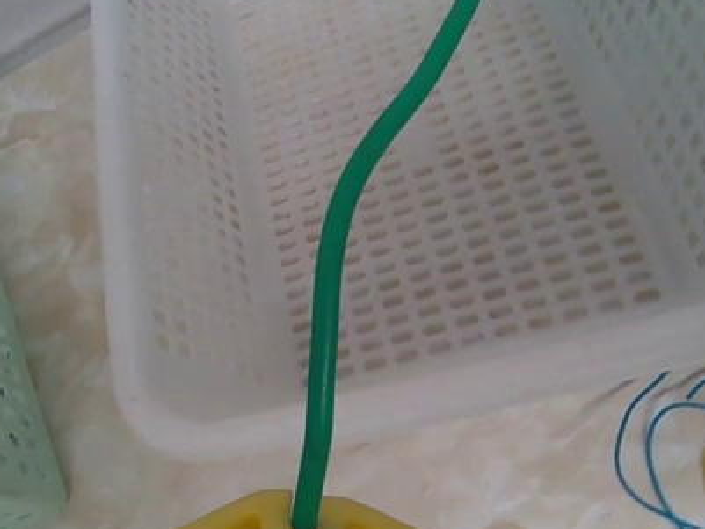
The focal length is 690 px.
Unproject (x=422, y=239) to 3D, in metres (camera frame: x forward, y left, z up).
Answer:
(0.354, -0.035, 0.012)

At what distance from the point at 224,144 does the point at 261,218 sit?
48 millimetres

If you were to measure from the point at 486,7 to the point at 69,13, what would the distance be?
0.302 m

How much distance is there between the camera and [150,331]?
25.7 cm

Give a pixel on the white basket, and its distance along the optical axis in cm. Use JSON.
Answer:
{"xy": [125, 204], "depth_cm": 27.5}

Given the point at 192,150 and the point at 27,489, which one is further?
the point at 192,150

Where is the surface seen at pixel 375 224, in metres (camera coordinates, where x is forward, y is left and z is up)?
(0.363, -0.011, 0.021)

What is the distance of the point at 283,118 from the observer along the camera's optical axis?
0.403 m

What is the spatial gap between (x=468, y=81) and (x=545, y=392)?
8.64 inches

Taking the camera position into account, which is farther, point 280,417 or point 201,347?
point 201,347

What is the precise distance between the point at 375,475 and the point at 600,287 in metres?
0.135

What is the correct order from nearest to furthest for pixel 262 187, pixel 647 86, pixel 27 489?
pixel 27 489, pixel 647 86, pixel 262 187

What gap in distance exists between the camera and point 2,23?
49.2 centimetres

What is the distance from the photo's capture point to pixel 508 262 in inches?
13.37

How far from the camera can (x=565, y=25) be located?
15.18 inches

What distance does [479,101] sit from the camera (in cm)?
37.9

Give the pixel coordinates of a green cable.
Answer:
[336, 257]

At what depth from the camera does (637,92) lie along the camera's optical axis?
0.336 m

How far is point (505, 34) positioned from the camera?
393mm
